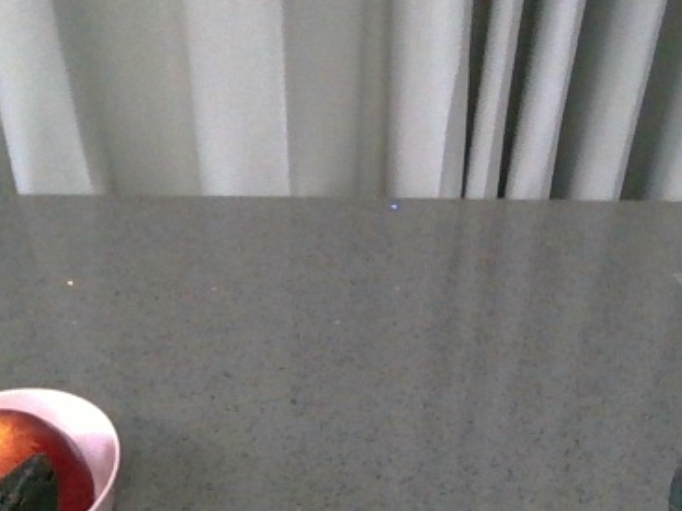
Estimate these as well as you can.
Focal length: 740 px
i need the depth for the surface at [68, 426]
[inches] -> 15.9 inches
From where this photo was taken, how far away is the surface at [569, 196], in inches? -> 28.9 inches
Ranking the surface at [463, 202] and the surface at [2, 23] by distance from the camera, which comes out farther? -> The surface at [463, 202]
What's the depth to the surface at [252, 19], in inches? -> 25.0 inches
